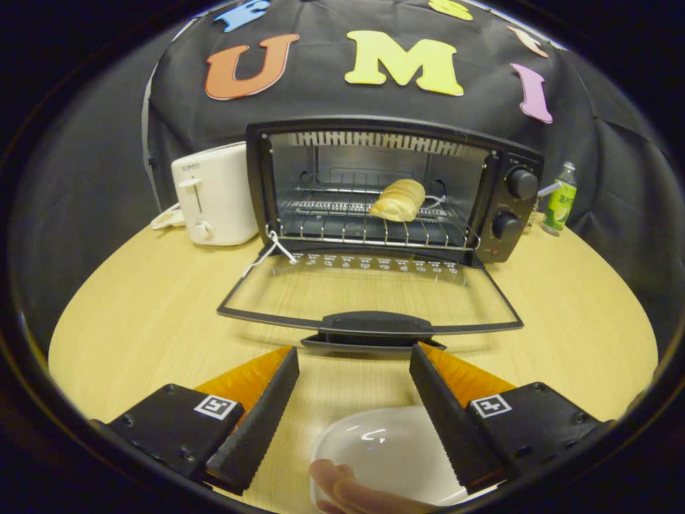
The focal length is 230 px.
How big is the depth gap between the black toaster oven at <392, 188> and the spot at pixel <227, 358>, in cm?
Answer: around 7.9 cm
Would you say the white pop-up toaster at <214, 193> or the spot at pixel <217, 260> is farther from the camera?
Answer: the spot at pixel <217, 260>
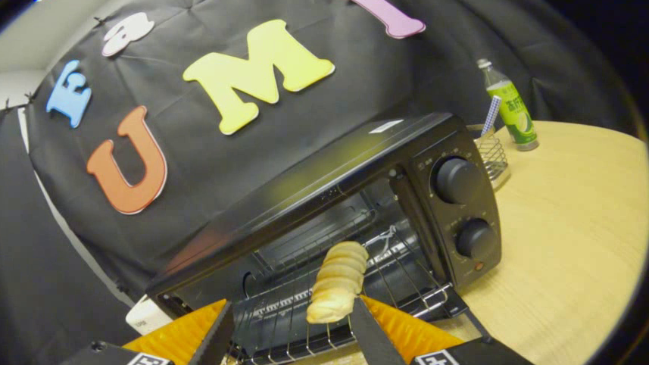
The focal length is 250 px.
Would you say the pale ridged bread roll at <338, 282> or the spot at pixel <231, 287> is farther from the camera?
Answer: the spot at pixel <231, 287>
